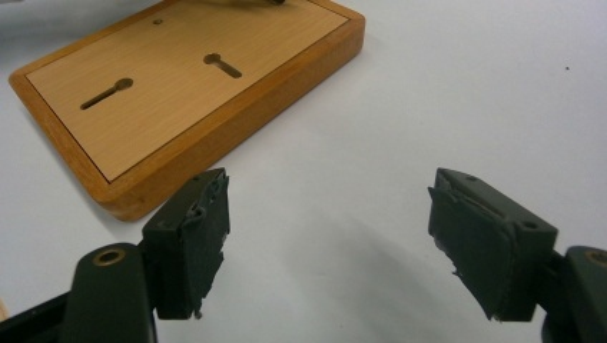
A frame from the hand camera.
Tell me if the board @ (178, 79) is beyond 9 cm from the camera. yes
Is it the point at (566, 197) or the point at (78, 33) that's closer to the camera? point at (566, 197)
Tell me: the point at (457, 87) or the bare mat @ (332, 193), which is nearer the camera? bare mat @ (332, 193)
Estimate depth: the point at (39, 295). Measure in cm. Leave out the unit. 12.5
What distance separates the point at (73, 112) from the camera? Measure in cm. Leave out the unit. 15.2
